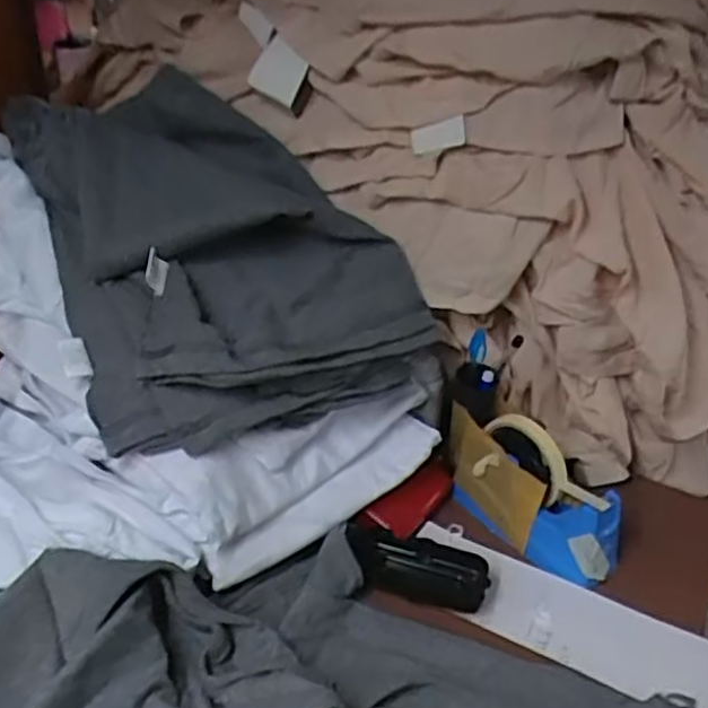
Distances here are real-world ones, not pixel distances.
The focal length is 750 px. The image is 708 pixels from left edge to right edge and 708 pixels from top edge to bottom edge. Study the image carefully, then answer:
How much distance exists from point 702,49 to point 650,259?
18.4cm

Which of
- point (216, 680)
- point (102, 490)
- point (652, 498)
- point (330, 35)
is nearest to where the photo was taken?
point (216, 680)

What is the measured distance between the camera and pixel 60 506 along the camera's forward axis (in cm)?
57.4

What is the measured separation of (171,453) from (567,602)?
0.342 meters

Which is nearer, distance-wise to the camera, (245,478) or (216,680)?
(216,680)

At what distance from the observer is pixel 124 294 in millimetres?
648

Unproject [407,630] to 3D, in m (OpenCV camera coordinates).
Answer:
(0.041, 0.213, 0.575)

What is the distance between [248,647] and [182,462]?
0.149 meters

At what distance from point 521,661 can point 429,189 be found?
38.7 centimetres

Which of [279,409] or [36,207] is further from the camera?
[36,207]

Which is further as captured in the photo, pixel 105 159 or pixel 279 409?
pixel 105 159

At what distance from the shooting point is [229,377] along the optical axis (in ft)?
1.875

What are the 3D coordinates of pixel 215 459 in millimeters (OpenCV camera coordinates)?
(-109, 83, 590)

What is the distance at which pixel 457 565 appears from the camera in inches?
24.46

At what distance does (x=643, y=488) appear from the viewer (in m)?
0.726

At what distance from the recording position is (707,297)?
68.3 cm

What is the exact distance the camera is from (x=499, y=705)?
0.520 metres

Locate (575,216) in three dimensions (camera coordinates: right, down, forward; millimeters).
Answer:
(191, -119, 645)

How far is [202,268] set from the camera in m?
0.651

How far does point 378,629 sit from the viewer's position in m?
0.573

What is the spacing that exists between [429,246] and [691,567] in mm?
366

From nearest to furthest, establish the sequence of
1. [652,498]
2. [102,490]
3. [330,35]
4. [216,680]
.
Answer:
1. [216,680]
2. [102,490]
3. [330,35]
4. [652,498]

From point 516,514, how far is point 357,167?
1.105 feet
